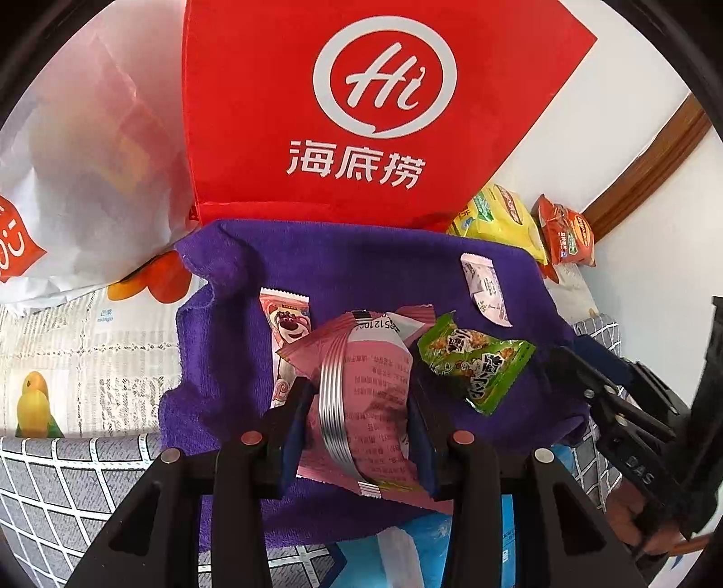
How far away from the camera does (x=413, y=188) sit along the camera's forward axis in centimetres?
19.4

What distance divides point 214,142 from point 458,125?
15.5 cm

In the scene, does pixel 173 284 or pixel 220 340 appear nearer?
pixel 220 340

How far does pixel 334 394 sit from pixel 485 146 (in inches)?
7.60

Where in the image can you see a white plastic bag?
(76, 172)

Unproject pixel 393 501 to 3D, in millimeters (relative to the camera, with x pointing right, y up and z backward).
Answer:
(21, -106, -130)

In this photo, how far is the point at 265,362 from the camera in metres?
0.18

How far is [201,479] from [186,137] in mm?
170

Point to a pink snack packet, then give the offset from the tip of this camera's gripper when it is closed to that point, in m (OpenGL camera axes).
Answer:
[365,389], offset (0.004, 0.008, 0.033)

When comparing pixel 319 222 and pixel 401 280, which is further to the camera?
pixel 401 280

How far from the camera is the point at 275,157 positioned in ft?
0.49

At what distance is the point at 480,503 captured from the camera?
0.05 meters

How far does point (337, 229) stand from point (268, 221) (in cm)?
5.4

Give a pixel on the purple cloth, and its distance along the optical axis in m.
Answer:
(362, 271), 0.230 m

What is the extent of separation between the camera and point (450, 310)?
9.47 inches

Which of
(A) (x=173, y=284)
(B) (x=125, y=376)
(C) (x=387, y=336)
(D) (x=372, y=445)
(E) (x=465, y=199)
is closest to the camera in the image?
(D) (x=372, y=445)

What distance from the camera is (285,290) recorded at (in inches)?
8.07

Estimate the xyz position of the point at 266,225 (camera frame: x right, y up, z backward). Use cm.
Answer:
(-6.6, 6.5, -19.0)

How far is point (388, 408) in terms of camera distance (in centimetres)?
9.8

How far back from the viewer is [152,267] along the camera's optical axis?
18.4 centimetres

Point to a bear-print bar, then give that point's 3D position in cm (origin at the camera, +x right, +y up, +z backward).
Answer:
[287, 330], at (-4.3, -1.1, -17.0)
